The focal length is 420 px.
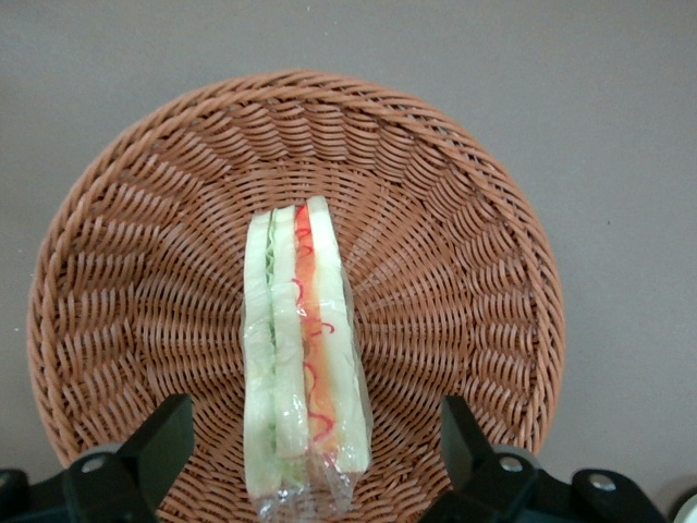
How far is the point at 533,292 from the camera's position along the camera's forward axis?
0.23m

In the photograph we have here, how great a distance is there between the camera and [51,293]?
226 millimetres

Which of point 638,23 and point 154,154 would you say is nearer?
point 154,154

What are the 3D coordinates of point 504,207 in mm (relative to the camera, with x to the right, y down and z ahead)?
(80, -31, 220)

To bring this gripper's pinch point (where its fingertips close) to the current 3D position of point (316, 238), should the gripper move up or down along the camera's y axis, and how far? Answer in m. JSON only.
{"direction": "up", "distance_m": 0.067}

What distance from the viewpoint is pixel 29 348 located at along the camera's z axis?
0.750 ft

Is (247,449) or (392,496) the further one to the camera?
(392,496)

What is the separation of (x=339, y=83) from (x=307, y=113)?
25 mm

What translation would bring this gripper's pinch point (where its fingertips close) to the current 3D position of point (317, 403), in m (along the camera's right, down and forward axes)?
(-0.002, 0.002, 0.006)

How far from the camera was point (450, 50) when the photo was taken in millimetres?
273

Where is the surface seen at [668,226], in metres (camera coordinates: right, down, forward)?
(0.215, -0.028, 0.285)

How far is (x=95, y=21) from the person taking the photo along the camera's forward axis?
26.7cm

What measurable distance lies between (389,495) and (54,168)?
0.986 feet

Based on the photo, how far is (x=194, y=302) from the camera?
26.8 centimetres

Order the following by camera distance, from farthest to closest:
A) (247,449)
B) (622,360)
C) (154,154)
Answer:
(622,360) > (154,154) > (247,449)

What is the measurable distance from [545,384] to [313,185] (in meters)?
0.18

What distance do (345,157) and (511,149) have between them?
0.365 feet

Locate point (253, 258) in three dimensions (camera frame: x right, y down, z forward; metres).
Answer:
(-0.051, -0.004, 0.218)

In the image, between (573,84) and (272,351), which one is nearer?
(272,351)

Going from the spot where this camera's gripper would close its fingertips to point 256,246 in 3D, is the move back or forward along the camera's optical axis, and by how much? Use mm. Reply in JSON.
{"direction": "forward", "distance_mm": 58}

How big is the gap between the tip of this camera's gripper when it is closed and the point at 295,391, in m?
0.01

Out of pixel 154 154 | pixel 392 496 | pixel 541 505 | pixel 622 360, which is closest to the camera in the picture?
pixel 541 505

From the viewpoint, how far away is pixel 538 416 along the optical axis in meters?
0.23

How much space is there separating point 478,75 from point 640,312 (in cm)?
19.5

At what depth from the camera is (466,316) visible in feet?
0.90

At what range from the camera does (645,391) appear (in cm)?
29.3

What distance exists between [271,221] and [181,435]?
120 millimetres
